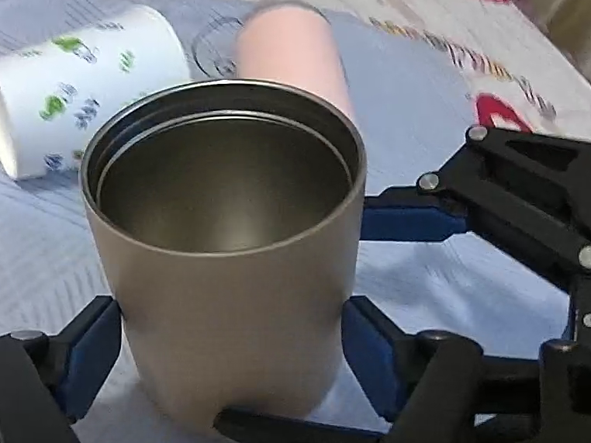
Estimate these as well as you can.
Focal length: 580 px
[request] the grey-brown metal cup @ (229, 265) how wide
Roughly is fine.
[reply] approx. 62 mm
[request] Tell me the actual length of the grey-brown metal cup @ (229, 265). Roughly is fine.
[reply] approx. 94 mm
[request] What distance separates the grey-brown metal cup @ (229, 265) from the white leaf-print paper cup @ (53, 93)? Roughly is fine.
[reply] approx. 134 mm
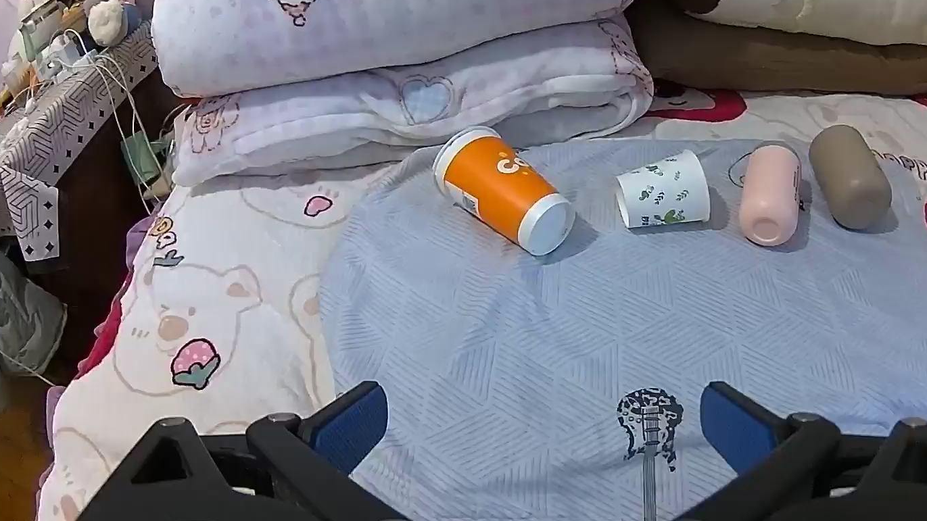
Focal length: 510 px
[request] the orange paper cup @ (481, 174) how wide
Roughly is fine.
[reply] approx. 69 mm
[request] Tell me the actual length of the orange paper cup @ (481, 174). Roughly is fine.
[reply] approx. 153 mm
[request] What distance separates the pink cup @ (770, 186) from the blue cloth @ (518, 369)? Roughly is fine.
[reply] approx. 293 mm
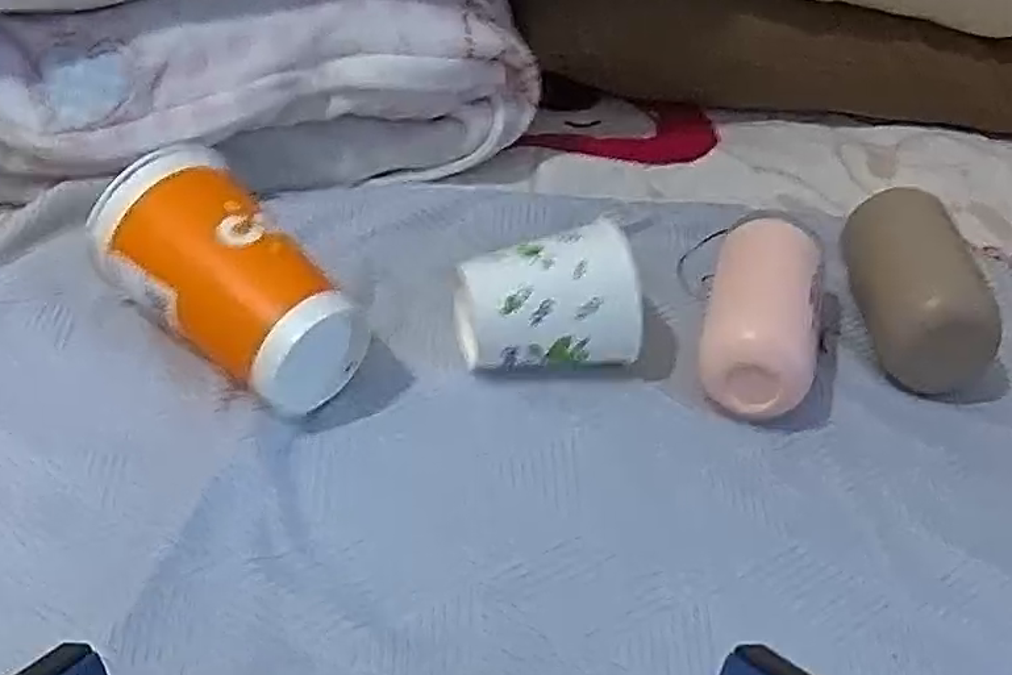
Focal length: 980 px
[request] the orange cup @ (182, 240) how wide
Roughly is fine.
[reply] approx. 69 mm
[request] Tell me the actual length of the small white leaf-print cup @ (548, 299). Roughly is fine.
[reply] approx. 89 mm
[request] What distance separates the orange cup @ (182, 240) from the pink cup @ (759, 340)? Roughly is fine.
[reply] approx. 277 mm
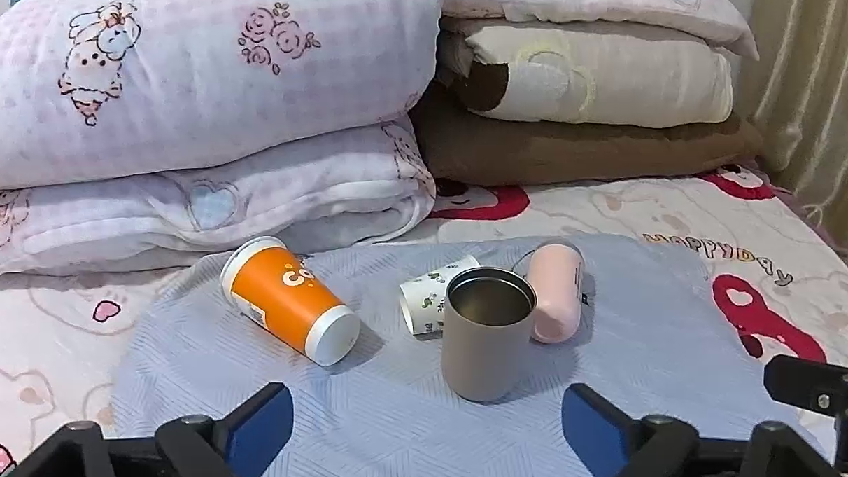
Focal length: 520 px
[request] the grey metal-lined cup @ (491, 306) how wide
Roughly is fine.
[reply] approx. 71 mm
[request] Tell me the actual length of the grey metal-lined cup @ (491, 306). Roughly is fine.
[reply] approx. 120 mm
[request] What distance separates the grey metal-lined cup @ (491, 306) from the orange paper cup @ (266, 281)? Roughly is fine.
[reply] approx. 215 mm
